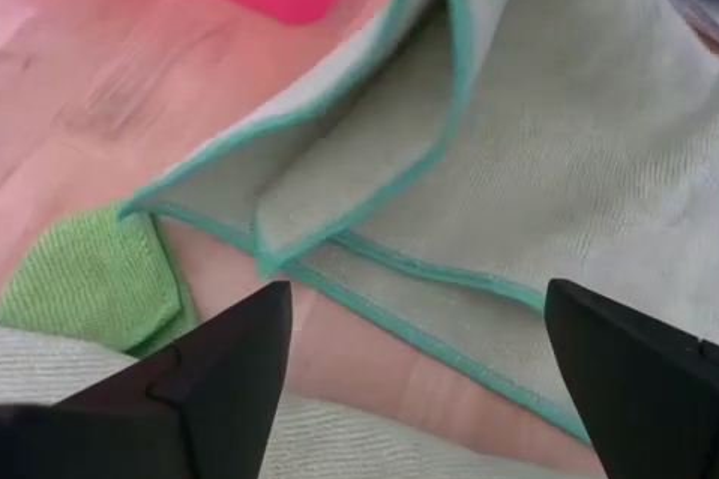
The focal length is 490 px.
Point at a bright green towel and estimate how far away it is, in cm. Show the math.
Pixel: (90, 277)
Edge pixels: (26, 257), (188, 296)
Span in the image = √((188 − 26)² + (296 − 257)²) = 167 px
True span ≈ 5.8 cm
Depth = focal length × true span / span in the image = 490 × 5.8 / 167 = 17.0 cm
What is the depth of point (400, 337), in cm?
19.4
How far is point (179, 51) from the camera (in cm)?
23.6
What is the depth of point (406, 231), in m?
0.211
